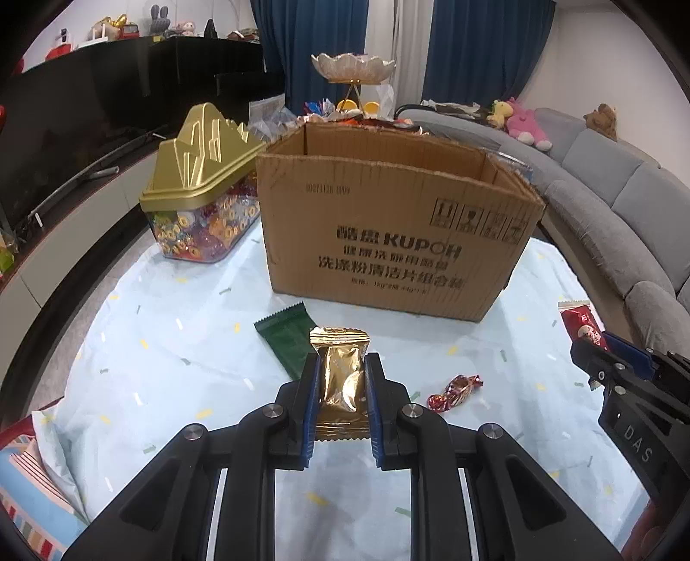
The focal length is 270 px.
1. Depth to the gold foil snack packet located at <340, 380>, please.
Roughly 4.3 in from the viewpoint.
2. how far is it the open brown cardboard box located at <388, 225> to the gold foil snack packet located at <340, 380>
The distance is about 5.1 in.
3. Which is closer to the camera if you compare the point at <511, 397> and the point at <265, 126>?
the point at <511, 397>
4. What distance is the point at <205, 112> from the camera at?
The camera is 9.9 in from the point at <205, 112>.
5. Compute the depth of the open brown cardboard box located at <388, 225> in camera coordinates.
Approximately 7.8 in.
